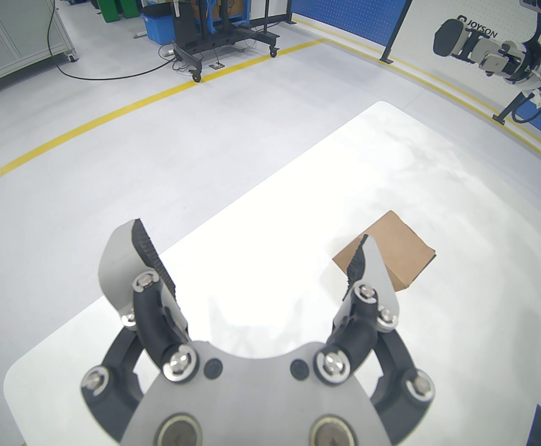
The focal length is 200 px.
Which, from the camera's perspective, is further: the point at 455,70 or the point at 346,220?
the point at 455,70

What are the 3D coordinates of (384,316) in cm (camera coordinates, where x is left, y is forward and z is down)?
(-5.1, 7.9, 3.6)

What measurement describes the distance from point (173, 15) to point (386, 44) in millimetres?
2357

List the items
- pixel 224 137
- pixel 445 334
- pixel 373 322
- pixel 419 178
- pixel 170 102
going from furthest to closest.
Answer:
1. pixel 170 102
2. pixel 224 137
3. pixel 419 178
4. pixel 445 334
5. pixel 373 322

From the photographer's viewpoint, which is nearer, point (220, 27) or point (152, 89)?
point (152, 89)

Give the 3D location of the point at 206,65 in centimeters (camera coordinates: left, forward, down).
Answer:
(50.2, 189.4, -156.3)

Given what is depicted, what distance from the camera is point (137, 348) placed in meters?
0.08

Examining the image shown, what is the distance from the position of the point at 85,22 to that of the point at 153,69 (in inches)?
90.45

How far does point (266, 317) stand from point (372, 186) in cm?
34.0

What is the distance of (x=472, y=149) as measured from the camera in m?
1.55

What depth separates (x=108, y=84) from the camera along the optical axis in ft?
5.39

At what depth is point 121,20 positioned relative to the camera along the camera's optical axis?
256.4cm

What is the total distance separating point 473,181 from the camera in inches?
18.25

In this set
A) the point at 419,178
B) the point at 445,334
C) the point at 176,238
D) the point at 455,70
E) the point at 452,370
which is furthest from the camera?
the point at 455,70

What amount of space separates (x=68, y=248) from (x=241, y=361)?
122.3cm

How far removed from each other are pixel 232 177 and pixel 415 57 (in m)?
2.69

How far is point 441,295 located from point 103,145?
173.4 centimetres

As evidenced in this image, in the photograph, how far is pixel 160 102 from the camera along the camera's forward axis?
5.053ft

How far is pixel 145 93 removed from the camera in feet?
5.23

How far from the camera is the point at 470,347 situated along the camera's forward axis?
27.8 cm

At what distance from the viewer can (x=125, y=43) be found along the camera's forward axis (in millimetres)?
2114

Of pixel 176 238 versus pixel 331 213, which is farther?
pixel 176 238

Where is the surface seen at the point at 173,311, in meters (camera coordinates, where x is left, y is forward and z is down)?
(0.035, 0.082, 0.035)
